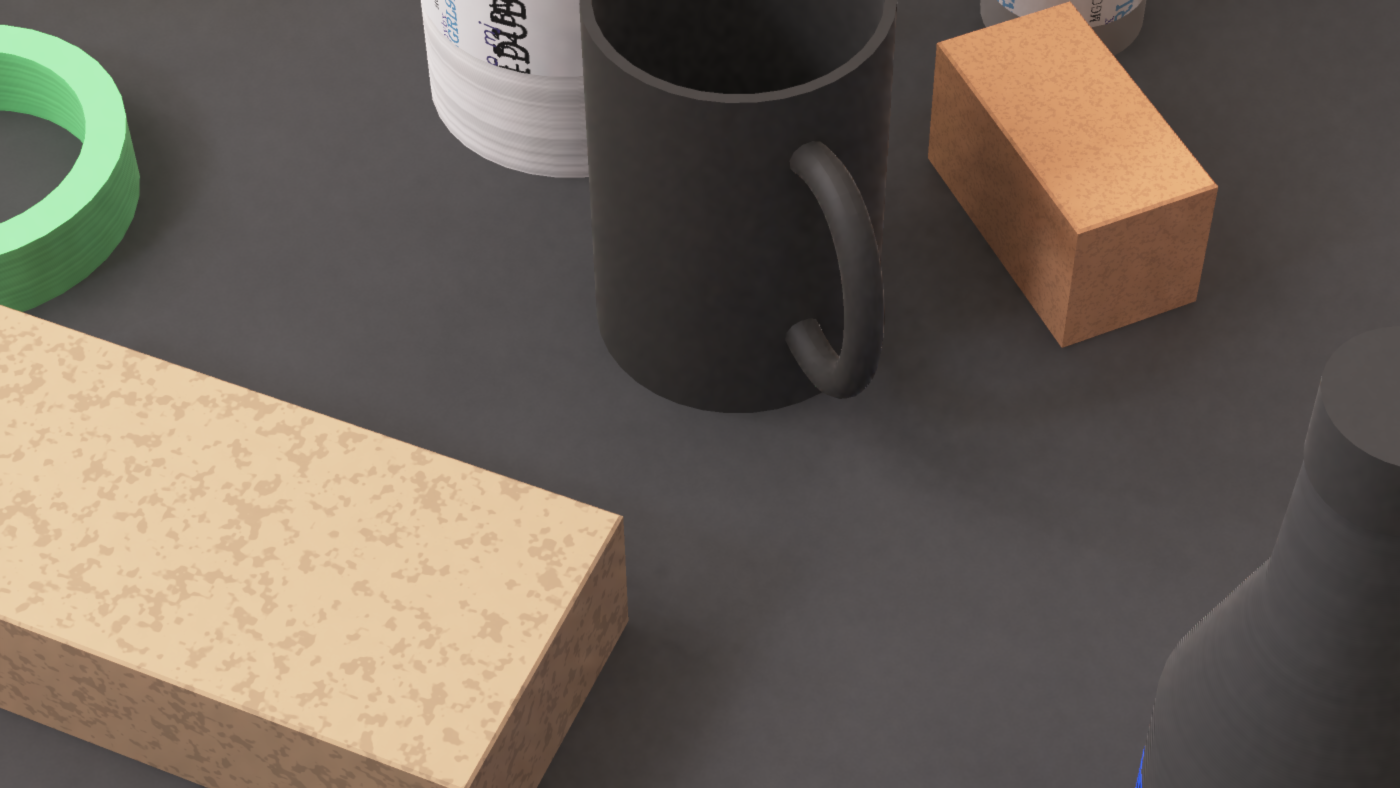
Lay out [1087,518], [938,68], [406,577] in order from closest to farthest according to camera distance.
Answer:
1. [406,577]
2. [1087,518]
3. [938,68]

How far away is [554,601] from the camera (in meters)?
0.63

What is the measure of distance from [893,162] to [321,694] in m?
0.26

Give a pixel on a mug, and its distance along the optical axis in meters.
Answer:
(739,194), 0.664 meters

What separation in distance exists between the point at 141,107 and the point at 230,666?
0.24 meters

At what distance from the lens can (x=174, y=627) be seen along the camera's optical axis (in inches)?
24.75

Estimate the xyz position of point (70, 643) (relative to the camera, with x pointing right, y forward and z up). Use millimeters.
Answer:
(-146, 626, -58)

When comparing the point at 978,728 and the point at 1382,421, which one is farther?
the point at 978,728

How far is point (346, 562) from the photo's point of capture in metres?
0.64

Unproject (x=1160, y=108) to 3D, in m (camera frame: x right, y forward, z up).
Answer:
(0.137, 0.803, 0.085)

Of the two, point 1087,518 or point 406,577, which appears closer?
point 406,577

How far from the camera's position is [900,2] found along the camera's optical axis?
835mm

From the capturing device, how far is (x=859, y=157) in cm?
67.4

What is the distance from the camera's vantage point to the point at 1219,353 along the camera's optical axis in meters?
0.74

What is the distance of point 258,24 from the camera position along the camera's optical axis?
83.1cm

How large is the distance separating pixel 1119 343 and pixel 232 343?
9.64 inches

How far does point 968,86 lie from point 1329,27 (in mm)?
147

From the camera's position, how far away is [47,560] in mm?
642
